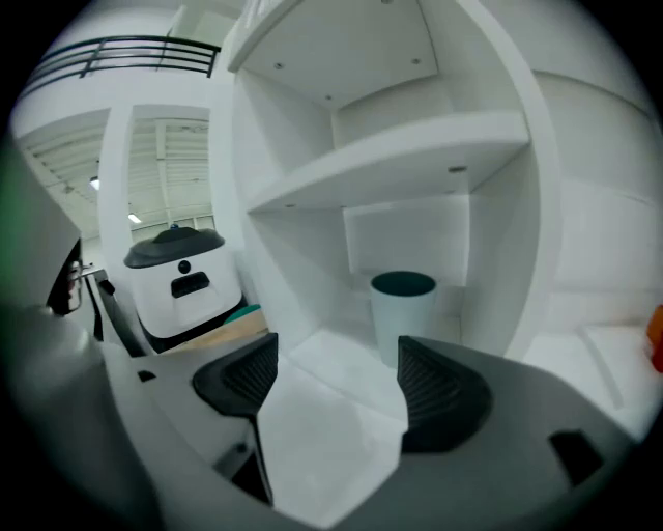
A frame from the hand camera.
From this vantage point, how far off is the cup located at x=404, y=314 in cm?
15.6
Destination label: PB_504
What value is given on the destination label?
The destination label gives the value PB_504.
Pick the farther one: the point at x=213, y=296 or the point at x=306, y=281.
point at x=213, y=296
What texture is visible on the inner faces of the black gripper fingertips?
Ridged, with parallel grooves
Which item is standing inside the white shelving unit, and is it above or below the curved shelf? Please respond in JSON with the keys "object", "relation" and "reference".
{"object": "cup", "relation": "below", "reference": "curved shelf"}
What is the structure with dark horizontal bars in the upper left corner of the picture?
A railing
